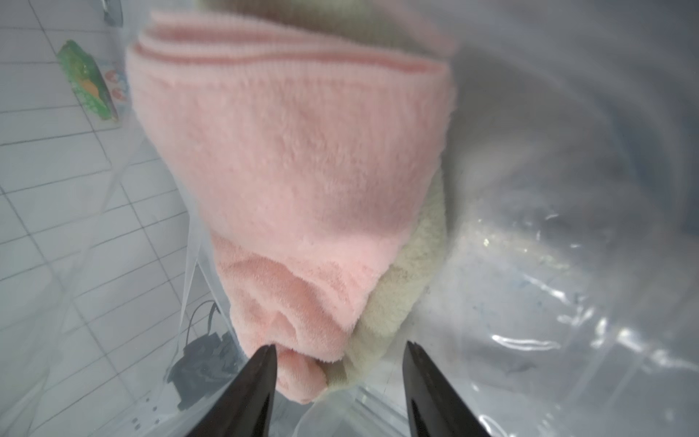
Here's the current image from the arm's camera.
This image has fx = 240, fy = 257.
Input: sideways and vertical correction to aim the gripper at the cream towel at pixel [410, 280] (millimetres)? Answer in JSON. Use signs: + is right and down.
Output: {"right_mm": 35, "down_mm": -5}
Input: How far must the jaws travel forward to reach the level of the cream towel at pixel [410, 280] (millimetres)? Answer in JSON.
Output: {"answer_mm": 38}
